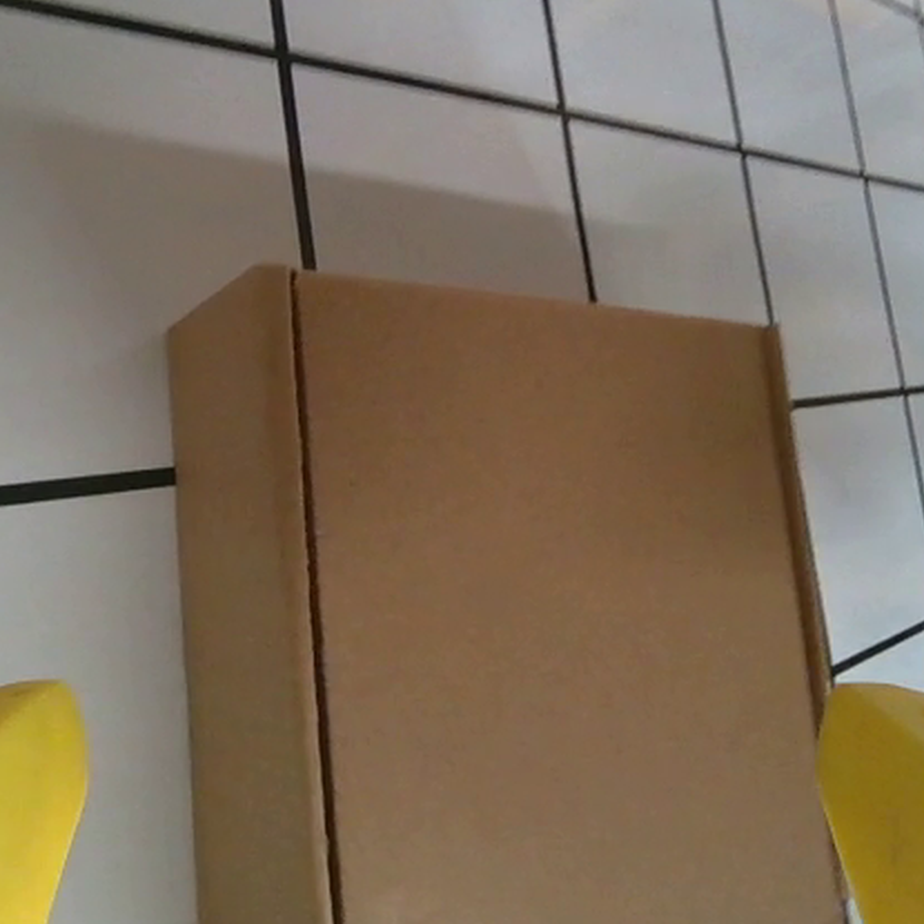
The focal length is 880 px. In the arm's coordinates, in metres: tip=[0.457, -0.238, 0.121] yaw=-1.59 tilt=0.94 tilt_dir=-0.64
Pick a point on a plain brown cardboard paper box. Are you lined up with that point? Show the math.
Plain brown cardboard paper box: pixel (508, 655)
Spot straight below the gripper: (117, 680)
Offset right in the image ≈ 0.056 m
Offset up in the image ≈ 0.006 m
Image right, in the arm's axes = (cos(yaw), sin(yaw)) = (cos(-1.59), sin(-1.59)) = (-0.019, -1.000)
Image up, in the arm's axes = (-sin(yaw), cos(yaw)) = (1.000, -0.019)
Move = offset right × image right + offset up × image up = 0.056 × (-0.019, -1.000) + 0.006 × (1.000, -0.019) = (0.005, -0.056) m
Goal = tip + move = (0.457, -0.238) + (0.005, -0.056) = (0.462, -0.294) m
Length of the move = √(0.005² + (-0.056)²) = 0.056 m
Lined up (within 0.02 m)? 0.056 ≥ 0.02, so no
